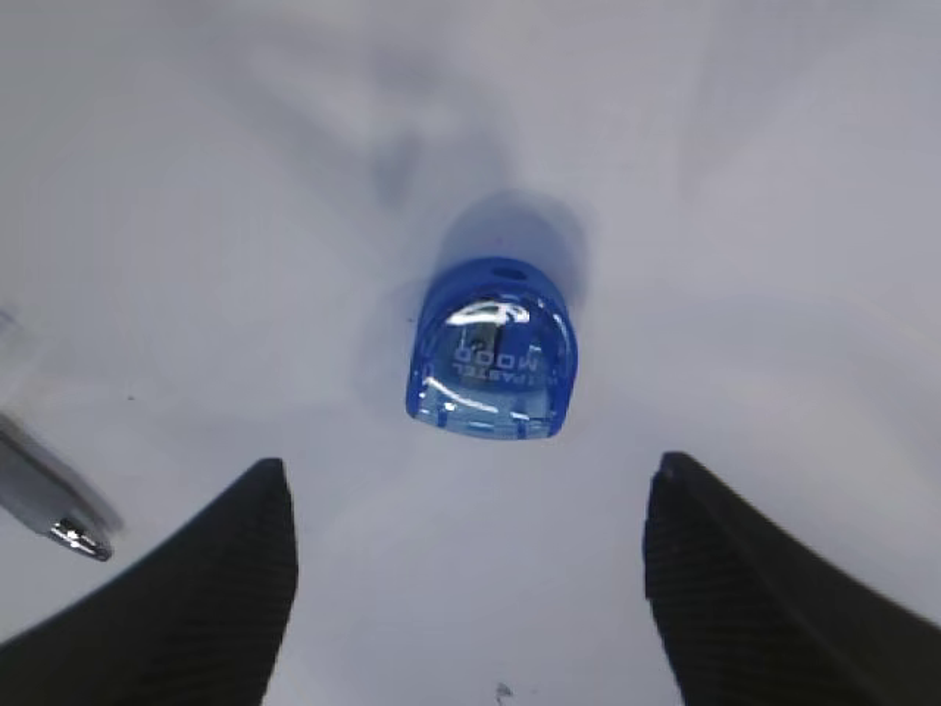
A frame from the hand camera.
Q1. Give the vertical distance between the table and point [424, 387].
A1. 1.6 cm

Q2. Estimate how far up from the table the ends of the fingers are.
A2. 5.5 cm

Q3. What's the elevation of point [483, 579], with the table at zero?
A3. 0.0 cm

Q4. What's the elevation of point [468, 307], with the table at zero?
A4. 1.6 cm

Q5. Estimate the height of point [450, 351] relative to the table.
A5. 1.6 cm

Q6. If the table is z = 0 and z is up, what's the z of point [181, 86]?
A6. 0.0 cm

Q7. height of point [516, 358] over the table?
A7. 1.7 cm

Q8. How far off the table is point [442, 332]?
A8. 1.6 cm

